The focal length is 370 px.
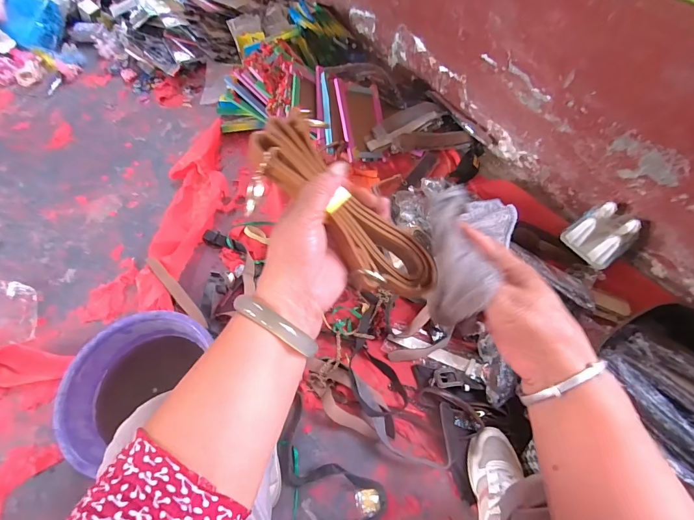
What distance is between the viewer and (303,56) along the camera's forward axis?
4.087 ft

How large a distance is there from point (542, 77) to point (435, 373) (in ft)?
2.416

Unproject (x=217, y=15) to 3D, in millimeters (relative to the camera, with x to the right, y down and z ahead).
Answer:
(-460, -868, 1301)

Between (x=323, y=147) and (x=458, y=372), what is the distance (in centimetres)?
67.1

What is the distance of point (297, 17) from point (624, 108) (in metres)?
1.064

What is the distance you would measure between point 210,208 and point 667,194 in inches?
42.04

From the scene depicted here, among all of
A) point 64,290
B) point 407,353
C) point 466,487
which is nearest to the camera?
point 466,487

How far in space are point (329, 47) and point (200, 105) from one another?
48.2 centimetres

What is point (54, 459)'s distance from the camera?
71.9cm

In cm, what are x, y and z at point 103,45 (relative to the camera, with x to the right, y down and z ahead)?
(-90.0, -79.4, 135.6)

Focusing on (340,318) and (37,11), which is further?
(37,11)

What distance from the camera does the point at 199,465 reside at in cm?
23.2

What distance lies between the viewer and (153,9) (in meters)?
1.204

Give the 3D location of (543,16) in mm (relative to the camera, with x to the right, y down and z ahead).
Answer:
(429, -531, 801)

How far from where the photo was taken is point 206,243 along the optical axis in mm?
925

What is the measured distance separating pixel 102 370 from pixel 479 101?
1154mm

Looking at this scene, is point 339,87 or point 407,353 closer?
point 407,353

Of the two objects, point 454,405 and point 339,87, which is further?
point 339,87

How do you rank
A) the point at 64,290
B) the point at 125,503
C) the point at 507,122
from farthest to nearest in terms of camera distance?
the point at 507,122 > the point at 64,290 > the point at 125,503

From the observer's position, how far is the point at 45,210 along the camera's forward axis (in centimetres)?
104.0

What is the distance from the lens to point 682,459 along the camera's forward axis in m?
0.640

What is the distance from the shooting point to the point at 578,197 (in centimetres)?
96.8

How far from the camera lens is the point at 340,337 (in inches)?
31.45
